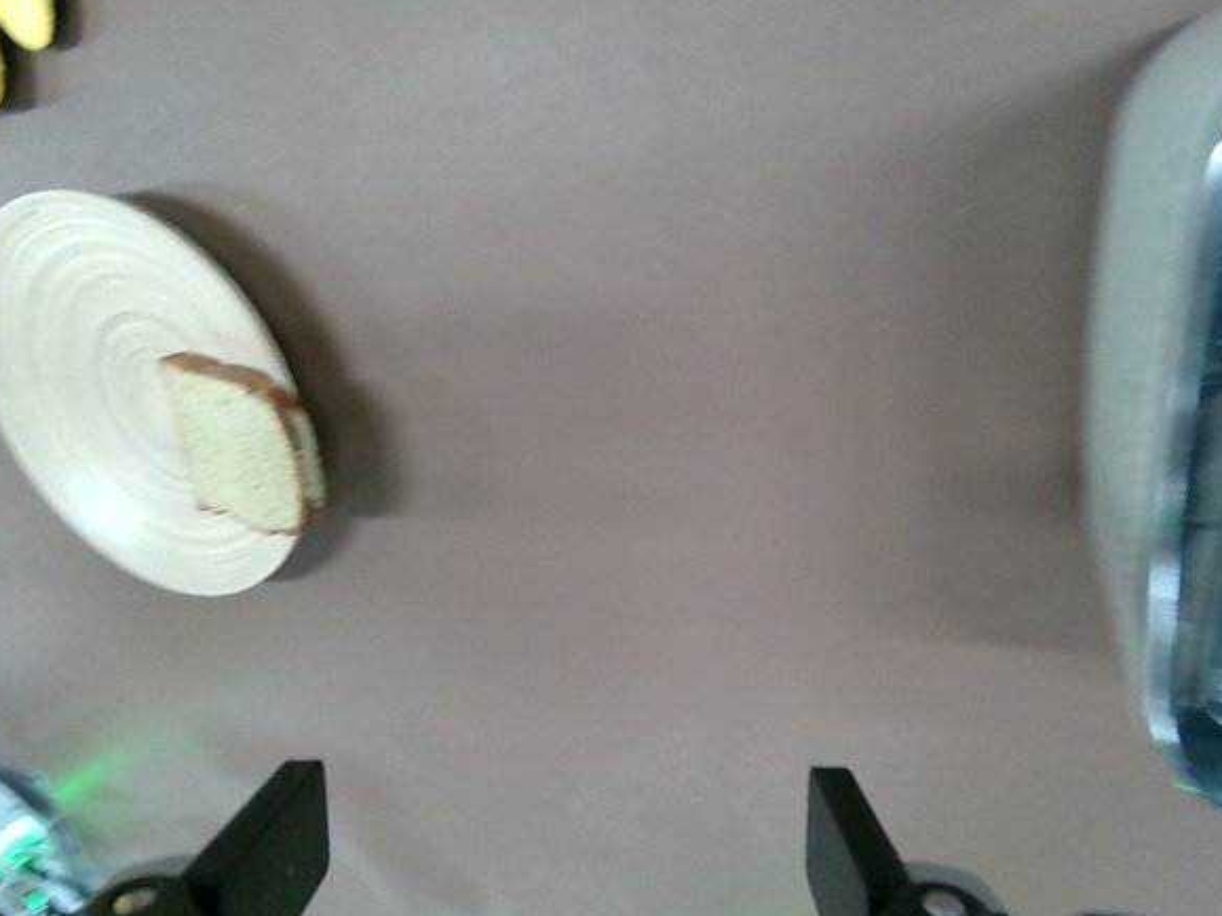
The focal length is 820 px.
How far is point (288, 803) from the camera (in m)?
0.133
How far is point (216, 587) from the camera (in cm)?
61.5
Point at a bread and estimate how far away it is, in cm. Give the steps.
Pixel: (245, 429)
Opposite edges: (226, 363), (273, 532)
Span in pixels = sqrt((273 - 226)**2 + (532 - 363)**2) = 175 px
Real span ~ 11.4 cm
Depth = focal length * real span / span in pixels = 820 * 11.4 / 175 = 53.4 cm
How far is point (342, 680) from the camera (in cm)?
67.5
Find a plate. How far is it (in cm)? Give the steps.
Pixel: (85, 288)
Opposite edges: (12, 200), (263, 576)
Span in pixels = sqrt((263 - 12)**2 + (576 - 200)**2) = 452 px
Real span ~ 29.5 cm
Depth = focal length * real span / span in pixels = 820 * 29.5 / 452 = 53.5 cm
